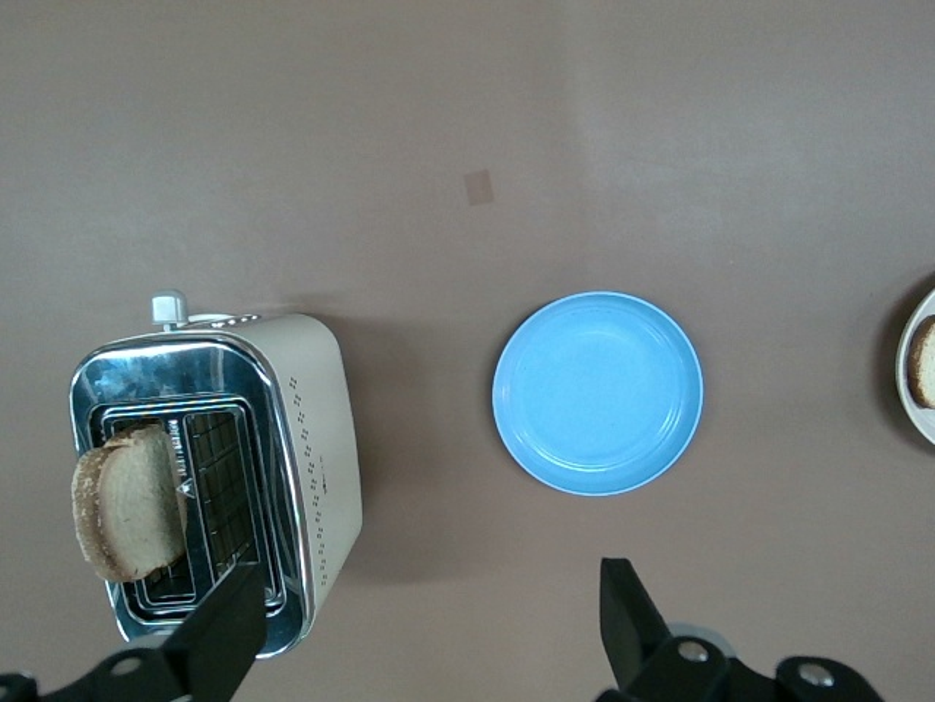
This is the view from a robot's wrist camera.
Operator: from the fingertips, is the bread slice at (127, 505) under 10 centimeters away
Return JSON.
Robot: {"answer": false}
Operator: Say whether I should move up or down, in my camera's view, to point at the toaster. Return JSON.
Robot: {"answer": "up"}
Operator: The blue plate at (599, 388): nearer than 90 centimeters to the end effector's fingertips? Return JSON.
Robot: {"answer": true}
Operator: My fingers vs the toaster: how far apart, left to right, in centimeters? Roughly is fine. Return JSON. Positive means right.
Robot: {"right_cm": -14}
